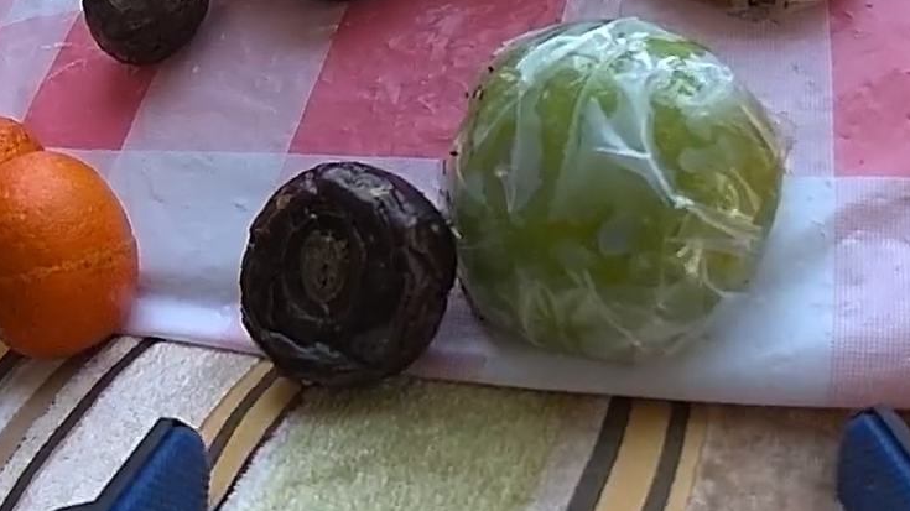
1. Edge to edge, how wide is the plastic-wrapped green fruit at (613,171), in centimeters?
Somewhere near 5 cm.
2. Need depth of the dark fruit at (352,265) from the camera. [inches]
That's 5 in.
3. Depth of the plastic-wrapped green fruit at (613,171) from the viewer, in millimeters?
104 mm or so.
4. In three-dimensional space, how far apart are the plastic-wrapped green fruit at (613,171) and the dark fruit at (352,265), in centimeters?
It's about 4 cm.
